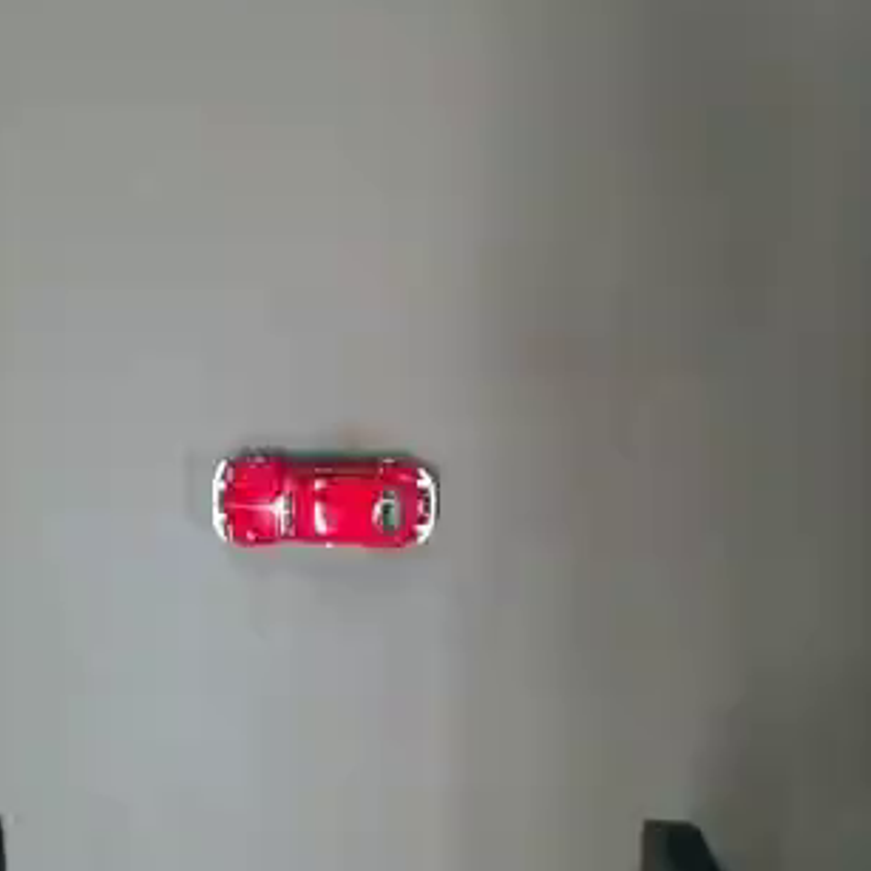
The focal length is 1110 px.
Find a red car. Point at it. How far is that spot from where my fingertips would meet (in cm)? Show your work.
Where the fingertips would meet: pixel (329, 841), depth ~ 15.6 cm
Red car: pixel (273, 497), depth ~ 57.0 cm
Ahead = object depth - fingertip depth = 57.0 - 15.6 = 41.4 cm
Right of the fingertips ~ -5.1 cm
Down from the fingertips ~ -4.3 cm
Total distance = sqrt(ahead**2 + right**2 + down**2) = sqrt(41.4**2 + (-5.1)**2 + (-4.3)**2) = 41.9 cm
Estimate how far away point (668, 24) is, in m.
0.558
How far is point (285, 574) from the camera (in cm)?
59.9
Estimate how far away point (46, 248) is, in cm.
57.5
